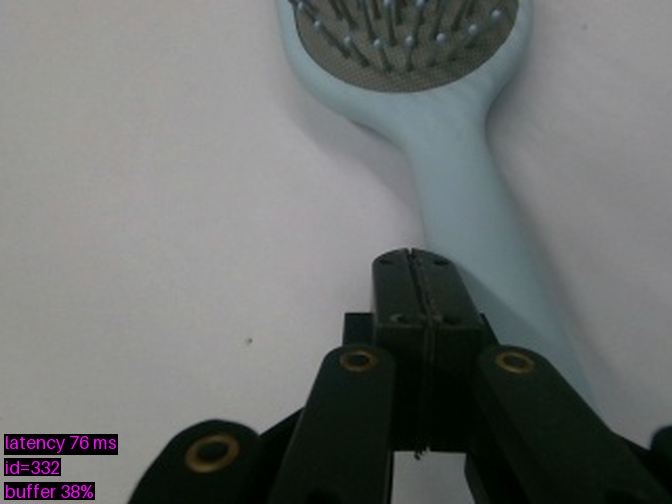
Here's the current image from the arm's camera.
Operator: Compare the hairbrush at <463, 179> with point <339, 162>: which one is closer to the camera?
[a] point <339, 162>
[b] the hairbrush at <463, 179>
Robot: b
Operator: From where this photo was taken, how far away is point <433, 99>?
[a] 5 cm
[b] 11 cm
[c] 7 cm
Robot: b
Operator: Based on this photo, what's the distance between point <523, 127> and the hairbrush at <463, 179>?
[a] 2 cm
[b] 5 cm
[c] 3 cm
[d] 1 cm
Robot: b
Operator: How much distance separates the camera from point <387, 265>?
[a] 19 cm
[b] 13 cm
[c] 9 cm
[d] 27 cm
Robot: c
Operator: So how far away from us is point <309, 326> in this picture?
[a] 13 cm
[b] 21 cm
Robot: a
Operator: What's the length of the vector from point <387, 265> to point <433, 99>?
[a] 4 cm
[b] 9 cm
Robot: a
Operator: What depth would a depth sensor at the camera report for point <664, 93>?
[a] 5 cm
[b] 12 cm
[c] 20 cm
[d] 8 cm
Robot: b
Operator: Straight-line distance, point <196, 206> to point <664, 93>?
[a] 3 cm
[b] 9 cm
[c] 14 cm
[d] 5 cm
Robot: c
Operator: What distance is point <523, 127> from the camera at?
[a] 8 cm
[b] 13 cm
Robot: b
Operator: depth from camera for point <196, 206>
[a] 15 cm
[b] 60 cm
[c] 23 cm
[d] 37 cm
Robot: a
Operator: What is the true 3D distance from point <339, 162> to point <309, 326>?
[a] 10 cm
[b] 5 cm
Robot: b
